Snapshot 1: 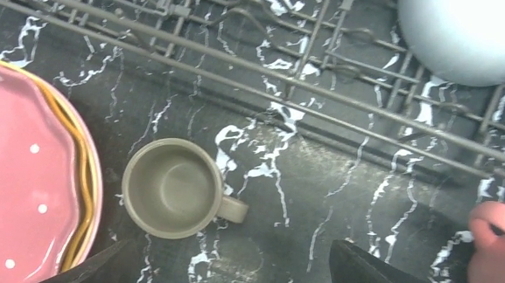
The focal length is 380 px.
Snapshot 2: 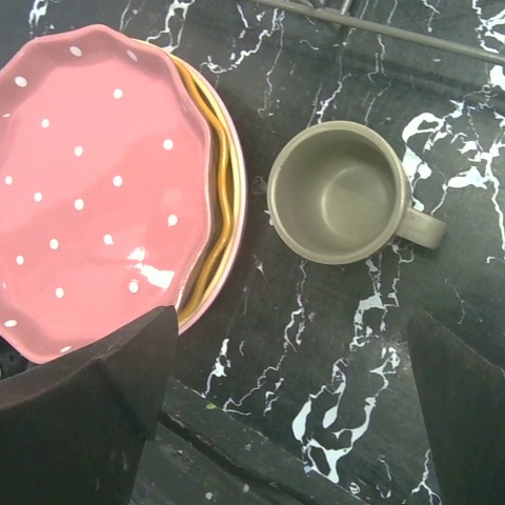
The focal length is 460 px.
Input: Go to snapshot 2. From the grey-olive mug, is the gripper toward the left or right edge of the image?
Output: Left.
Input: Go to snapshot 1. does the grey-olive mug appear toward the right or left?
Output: Left.
